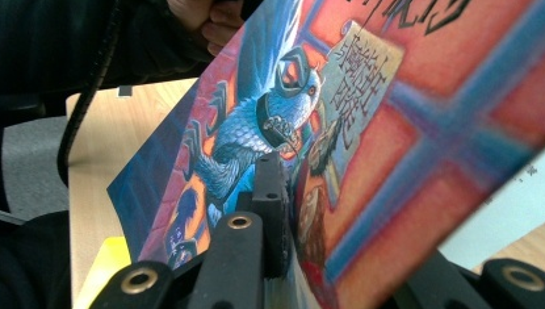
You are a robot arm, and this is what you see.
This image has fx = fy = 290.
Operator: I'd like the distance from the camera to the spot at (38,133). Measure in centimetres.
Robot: 138.7
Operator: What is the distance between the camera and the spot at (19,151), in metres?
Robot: 1.272
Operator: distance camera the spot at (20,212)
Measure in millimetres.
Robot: 1029
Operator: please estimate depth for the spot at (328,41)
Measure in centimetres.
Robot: 11.0
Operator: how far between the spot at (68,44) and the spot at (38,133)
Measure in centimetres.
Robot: 145.0
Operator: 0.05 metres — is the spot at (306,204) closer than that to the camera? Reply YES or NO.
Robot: NO
